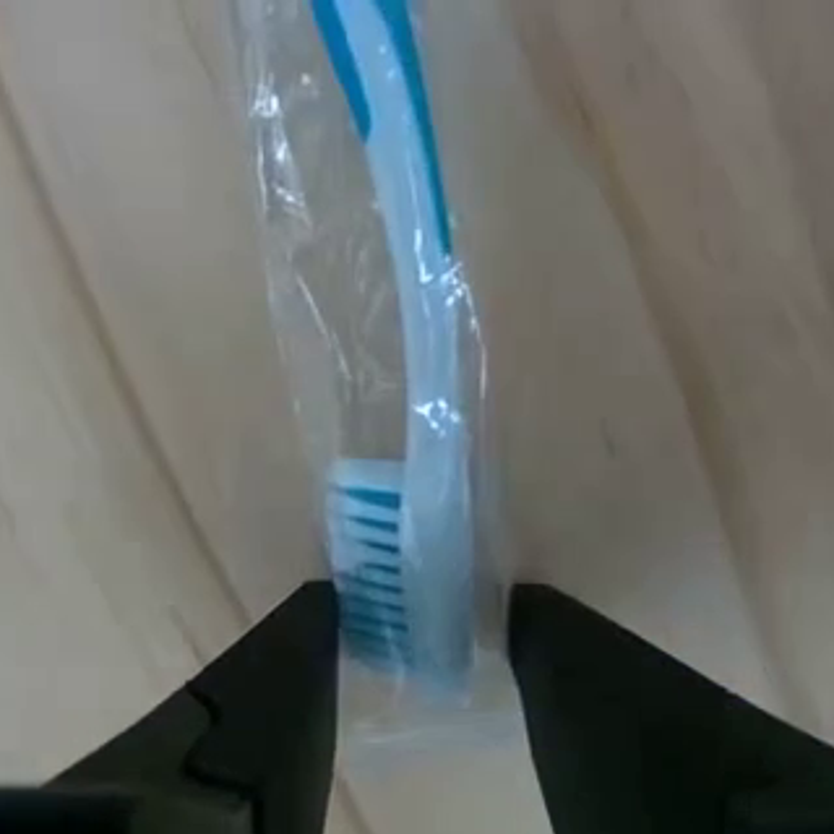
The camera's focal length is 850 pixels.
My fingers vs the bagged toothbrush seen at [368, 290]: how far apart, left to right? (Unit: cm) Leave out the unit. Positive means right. -0.9
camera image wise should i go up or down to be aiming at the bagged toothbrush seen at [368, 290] up
